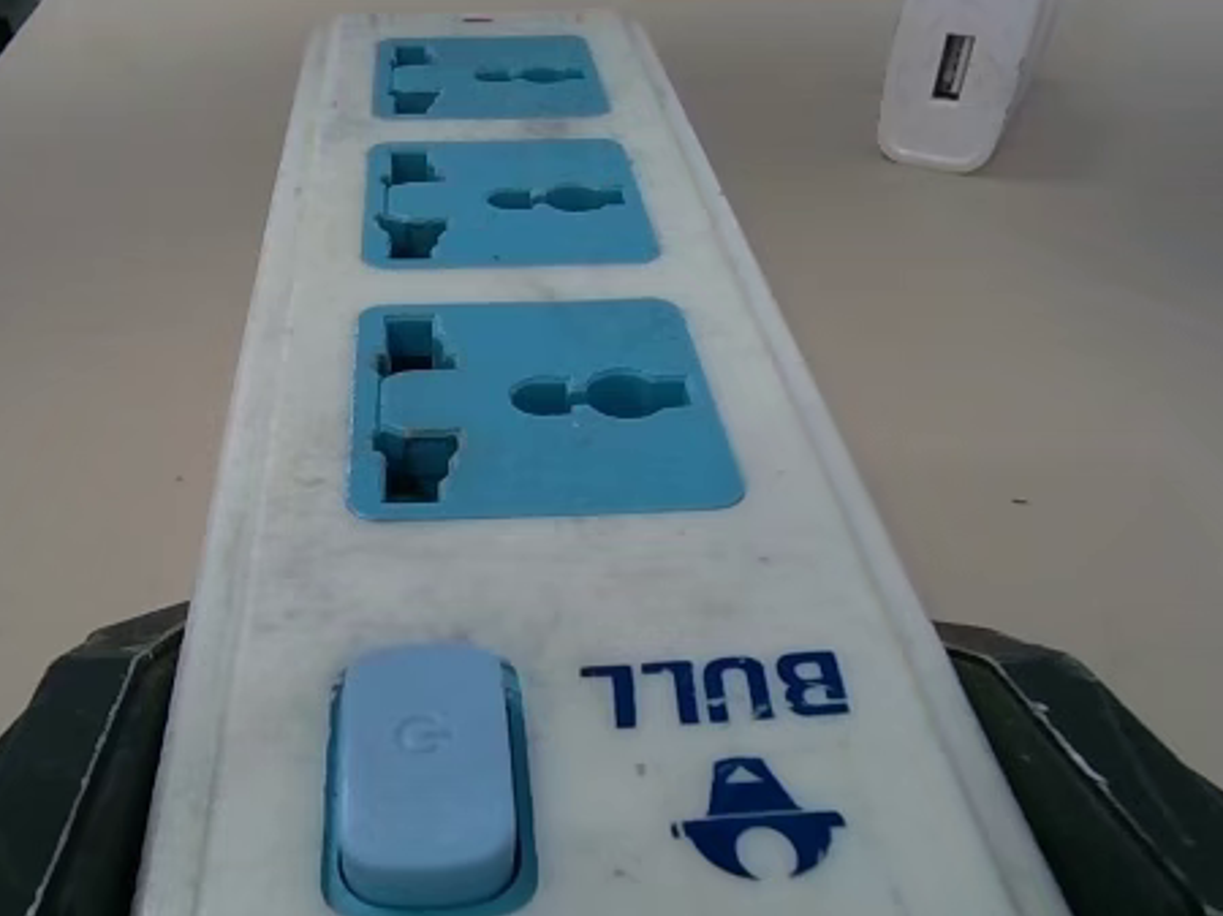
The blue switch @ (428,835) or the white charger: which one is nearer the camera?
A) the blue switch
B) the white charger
A
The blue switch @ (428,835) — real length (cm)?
1.6 cm
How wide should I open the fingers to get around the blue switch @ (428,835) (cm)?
1.1 cm
